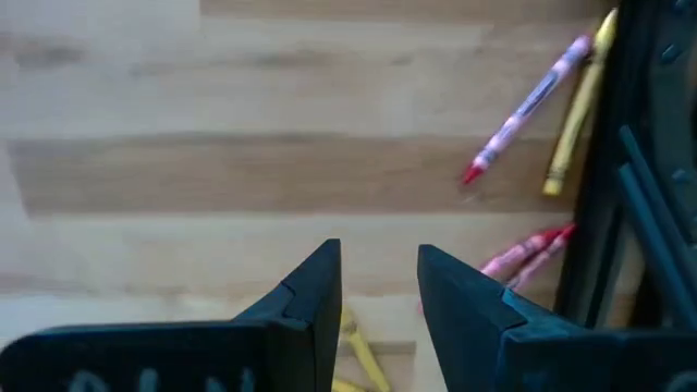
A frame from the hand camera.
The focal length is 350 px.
Question: how far left right up down to get on the red-pink crayon at pixel <536, 265>
[meters]
Answer: 0.098 m to the right, then 0.057 m down

Question: The pink crayon at pixel <579, 49>: left or right of the hand?
Answer: Right

Question: Which way is the yellow crayon at pixel <606, 32>, left or right of the gripper jaws?
Answer: Right

Question: How much up-down offset separates the yellow crayon at pixel <606, 32> from the TCP's approach line in the tool frame? [meters]
Answer: 0.071 m up

Question: tcp to the yellow crayon at pixel <606, 32> along the approach axis, how far
[meters]
Answer: About 0.094 m

